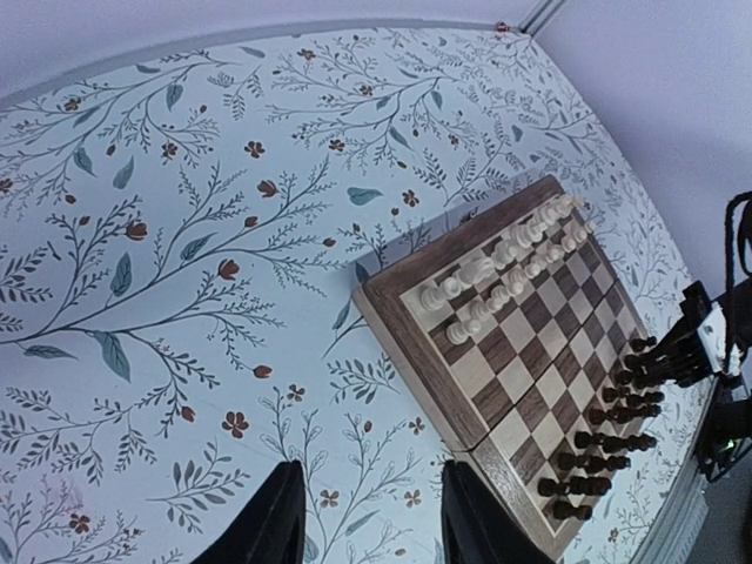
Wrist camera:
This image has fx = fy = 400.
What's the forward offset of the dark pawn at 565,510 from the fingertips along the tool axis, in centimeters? around 9.3 centimeters
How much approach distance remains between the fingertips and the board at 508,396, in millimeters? around 159 millimeters
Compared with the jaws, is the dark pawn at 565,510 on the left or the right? right
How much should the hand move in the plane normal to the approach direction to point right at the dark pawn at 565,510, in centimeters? right by 15.6 centimeters; down by 19.7 centimeters
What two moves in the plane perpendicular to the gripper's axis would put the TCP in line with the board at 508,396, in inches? right by 4.1 inches; down by 4.8 inches
